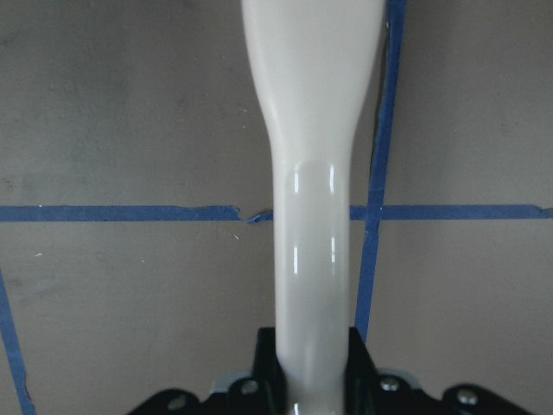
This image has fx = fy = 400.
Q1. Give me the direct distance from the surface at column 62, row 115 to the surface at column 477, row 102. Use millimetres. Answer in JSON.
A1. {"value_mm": 233}

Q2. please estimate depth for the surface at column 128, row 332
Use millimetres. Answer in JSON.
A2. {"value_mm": 272}

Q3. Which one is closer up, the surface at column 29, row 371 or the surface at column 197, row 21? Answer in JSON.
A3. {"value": "surface at column 197, row 21"}

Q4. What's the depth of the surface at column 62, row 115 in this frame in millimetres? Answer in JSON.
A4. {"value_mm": 219}

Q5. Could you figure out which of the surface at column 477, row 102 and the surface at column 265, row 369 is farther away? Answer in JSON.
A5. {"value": "surface at column 477, row 102"}

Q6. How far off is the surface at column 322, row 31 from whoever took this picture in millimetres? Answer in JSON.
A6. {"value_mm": 113}

